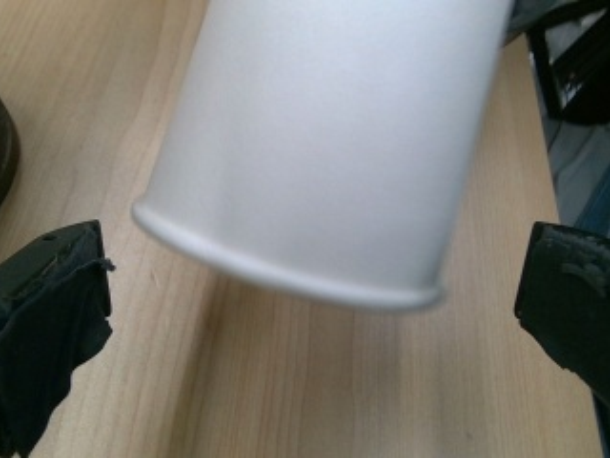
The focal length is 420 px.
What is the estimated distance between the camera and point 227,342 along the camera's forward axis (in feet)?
0.564

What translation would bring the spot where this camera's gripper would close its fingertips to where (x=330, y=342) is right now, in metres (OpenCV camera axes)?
(0.011, 0.048, 0.071)

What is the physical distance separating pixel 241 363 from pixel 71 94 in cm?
15.8

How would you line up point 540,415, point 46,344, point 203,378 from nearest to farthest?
point 46,344 < point 203,378 < point 540,415

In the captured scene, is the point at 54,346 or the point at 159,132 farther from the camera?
the point at 159,132

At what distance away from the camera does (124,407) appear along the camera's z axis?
0.153 m

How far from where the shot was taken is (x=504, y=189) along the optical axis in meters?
0.242

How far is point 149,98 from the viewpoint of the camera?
211 millimetres

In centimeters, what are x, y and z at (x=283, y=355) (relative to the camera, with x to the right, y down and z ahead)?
(-1.0, 5.4, 17.6)

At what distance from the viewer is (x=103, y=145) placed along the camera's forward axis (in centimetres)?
19.4

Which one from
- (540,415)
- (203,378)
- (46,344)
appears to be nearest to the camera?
(46,344)

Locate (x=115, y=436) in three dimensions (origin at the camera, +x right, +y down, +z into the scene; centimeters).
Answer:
(-7.1, 7.7, 14.8)

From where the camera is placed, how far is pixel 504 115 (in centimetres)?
26.6

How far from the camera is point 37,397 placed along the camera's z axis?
61 millimetres

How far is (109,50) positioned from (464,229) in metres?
0.214

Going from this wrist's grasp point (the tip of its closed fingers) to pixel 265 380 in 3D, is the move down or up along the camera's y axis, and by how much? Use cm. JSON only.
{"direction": "down", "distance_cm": 6.1}

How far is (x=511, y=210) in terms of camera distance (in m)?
0.237

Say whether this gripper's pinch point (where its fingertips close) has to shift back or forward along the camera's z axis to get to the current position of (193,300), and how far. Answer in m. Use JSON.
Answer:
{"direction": "forward", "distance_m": 0.063}

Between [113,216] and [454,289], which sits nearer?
[113,216]

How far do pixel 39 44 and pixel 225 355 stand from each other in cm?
19.0

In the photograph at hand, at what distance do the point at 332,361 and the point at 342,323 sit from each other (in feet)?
0.057

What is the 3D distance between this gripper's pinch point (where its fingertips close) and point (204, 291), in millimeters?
83

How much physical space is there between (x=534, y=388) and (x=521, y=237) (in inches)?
3.02

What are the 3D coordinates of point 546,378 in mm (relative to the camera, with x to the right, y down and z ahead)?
(111, 69, 201)

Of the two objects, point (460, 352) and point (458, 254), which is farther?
point (458, 254)

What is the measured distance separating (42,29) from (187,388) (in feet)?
0.669

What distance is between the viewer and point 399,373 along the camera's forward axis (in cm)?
18.5
